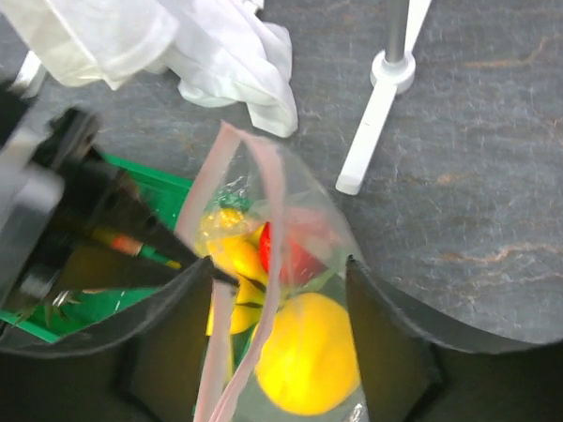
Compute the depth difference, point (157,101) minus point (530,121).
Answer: Point (157,101) sits 11.0 centimetres further back.
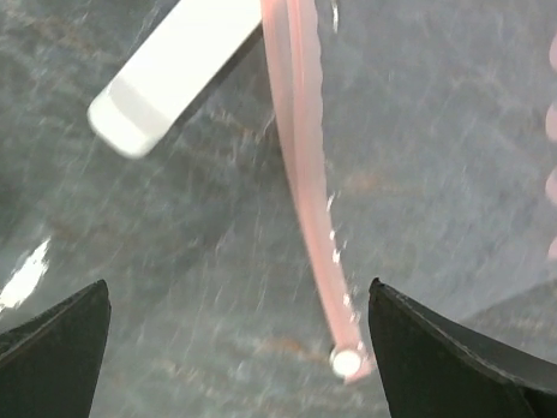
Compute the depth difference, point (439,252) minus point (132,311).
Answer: Point (439,252) sits 5.6 centimetres further back.
